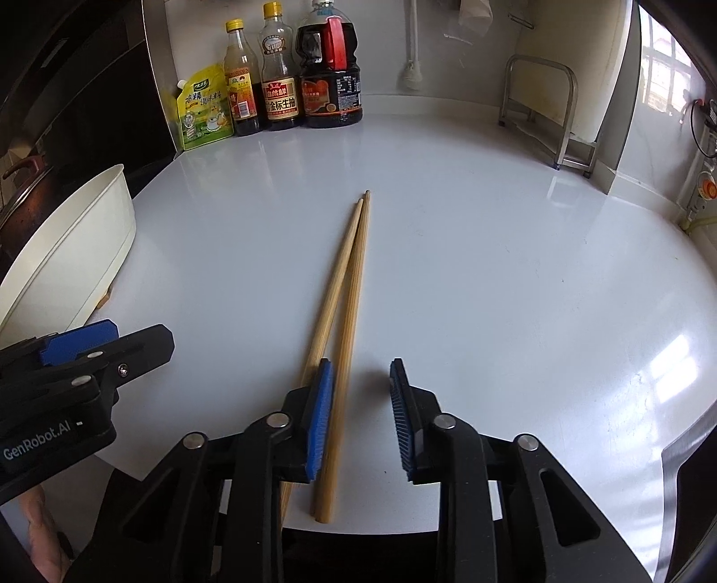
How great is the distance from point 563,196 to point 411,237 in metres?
0.221

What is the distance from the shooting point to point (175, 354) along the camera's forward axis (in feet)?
0.459

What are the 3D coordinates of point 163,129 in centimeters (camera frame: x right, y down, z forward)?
(-39.2, -35.1, 35.8)

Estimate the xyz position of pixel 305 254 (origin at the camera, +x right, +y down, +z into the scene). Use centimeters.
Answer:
(-3.8, -3.6, 18.6)

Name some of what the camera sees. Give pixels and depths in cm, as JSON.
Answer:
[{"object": "white counter", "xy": [493, 269], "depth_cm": 16.9}]

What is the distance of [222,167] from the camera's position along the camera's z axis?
12.54 inches

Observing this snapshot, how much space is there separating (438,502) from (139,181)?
25.40 inches

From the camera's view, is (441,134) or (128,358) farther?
(441,134)

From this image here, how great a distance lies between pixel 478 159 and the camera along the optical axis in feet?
0.940

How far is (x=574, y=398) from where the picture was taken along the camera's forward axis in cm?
11.0

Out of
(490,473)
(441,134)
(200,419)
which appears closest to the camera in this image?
(490,473)

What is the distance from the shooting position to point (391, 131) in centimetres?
35.5

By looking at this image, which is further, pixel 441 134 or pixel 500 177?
pixel 441 134

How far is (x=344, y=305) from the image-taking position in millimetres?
155

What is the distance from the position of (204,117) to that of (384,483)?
2.074ft

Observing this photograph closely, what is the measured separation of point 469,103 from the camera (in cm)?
40.1

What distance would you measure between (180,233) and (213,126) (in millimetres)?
361

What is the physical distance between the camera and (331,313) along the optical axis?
0.149 metres
